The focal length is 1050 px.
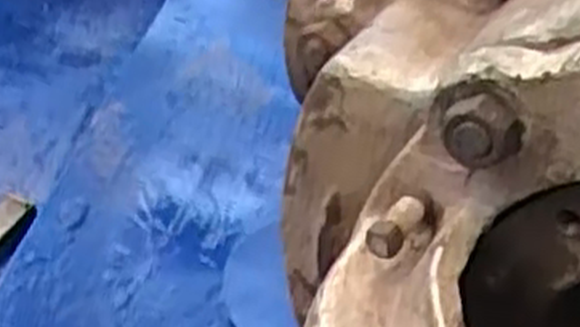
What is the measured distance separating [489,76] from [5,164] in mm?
584

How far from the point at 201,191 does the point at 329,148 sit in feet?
1.278

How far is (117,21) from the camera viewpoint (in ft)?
3.366

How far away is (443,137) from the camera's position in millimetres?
394

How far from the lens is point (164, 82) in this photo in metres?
0.947

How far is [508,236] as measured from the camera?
16.17 inches

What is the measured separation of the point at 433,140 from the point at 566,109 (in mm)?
54

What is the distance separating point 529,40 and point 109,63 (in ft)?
2.163

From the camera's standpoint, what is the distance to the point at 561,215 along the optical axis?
396 millimetres

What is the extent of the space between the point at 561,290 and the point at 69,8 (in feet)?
2.389

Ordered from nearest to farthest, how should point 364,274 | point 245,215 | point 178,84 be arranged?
point 364,274 < point 245,215 < point 178,84

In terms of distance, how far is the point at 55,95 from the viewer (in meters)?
0.942

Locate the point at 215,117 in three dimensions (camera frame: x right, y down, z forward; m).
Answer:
(-0.066, -0.040, 0.921)

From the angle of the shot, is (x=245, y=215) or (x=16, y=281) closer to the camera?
(x=16, y=281)

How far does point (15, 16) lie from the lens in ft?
3.445

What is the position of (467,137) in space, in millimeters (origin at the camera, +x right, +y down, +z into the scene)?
(63, -10, 378)

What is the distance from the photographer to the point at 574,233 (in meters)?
0.399

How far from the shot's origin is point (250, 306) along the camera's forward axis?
75.3cm

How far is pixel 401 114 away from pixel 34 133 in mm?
554

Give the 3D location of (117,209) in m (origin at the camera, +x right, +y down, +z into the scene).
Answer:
(-0.133, 0.035, 0.803)

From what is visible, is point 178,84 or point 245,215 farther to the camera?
point 178,84

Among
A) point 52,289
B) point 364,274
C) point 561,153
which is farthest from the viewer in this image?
point 52,289
